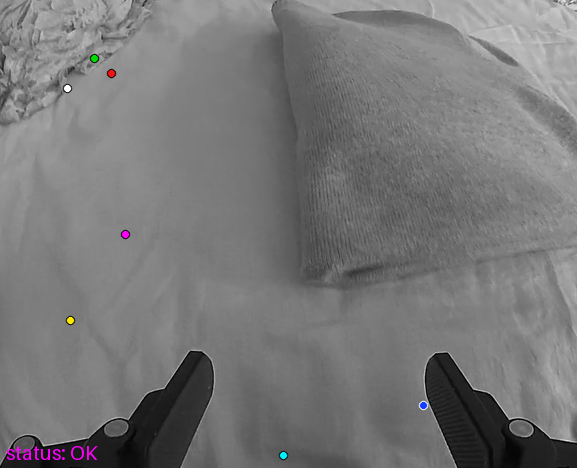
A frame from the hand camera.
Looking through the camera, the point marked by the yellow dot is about 17.7 cm away.
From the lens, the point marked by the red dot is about 35.7 cm away.
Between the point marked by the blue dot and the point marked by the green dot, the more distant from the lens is the point marked by the green dot.
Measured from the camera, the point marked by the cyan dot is 13.5 cm away.
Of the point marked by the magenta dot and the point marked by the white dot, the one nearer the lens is the point marked by the magenta dot.
